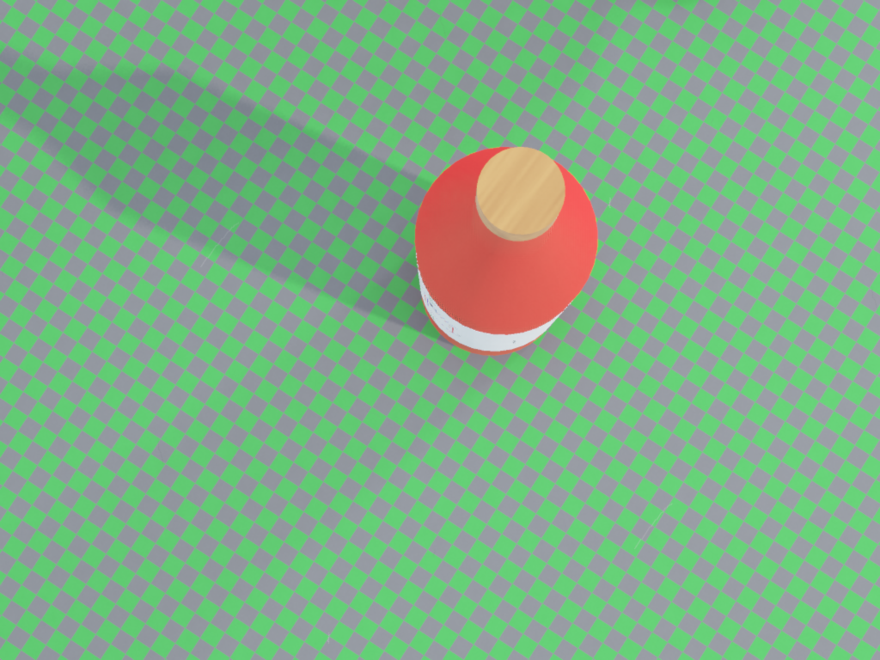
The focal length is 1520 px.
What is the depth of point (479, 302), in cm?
61.1
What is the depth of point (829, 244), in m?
0.816
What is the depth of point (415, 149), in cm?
82.0
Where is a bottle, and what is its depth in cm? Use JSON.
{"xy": [503, 248], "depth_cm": 55.4}
